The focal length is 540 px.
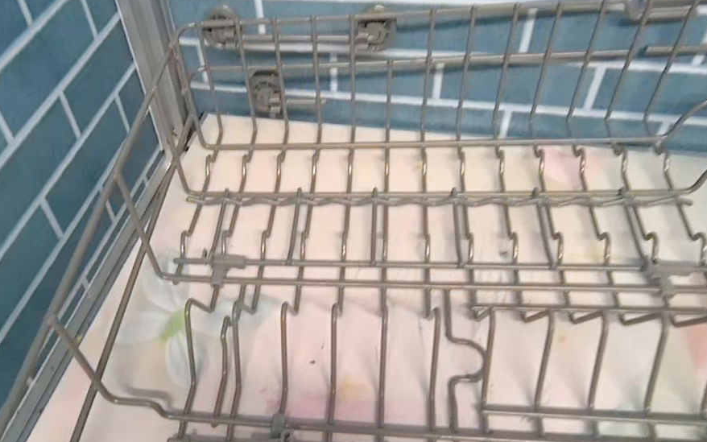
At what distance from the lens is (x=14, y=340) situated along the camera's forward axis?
0.358 metres

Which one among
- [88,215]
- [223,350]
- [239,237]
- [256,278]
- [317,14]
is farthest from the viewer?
[317,14]

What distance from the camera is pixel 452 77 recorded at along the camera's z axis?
1.569 feet

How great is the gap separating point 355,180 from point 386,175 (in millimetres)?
25

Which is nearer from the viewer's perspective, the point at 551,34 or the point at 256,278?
the point at 256,278

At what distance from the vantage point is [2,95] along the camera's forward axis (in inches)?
13.36

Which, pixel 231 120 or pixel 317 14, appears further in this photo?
pixel 231 120

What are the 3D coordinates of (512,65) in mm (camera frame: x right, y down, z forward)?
(124, -112, 468)

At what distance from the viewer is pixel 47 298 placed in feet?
1.279

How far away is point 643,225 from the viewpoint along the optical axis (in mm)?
408

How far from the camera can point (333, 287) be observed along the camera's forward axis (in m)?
0.367

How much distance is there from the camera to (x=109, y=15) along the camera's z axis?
0.449 m

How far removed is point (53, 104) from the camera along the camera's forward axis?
38.7 cm

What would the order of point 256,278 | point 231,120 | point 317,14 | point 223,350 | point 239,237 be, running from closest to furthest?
point 223,350 < point 256,278 < point 239,237 < point 317,14 < point 231,120

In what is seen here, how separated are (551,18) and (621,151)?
0.111 metres

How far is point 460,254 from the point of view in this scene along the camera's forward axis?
1.260 feet

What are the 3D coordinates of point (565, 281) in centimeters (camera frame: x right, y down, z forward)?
(13.9, 4.1, 37.4)

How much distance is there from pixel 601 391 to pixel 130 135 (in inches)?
15.37

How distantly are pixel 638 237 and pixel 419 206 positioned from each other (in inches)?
5.97

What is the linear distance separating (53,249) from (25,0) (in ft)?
0.522

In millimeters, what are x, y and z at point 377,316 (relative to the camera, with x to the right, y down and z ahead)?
(14, 61, 351)

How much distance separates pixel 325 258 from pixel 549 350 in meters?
0.156

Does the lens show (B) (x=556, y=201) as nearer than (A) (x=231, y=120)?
Yes
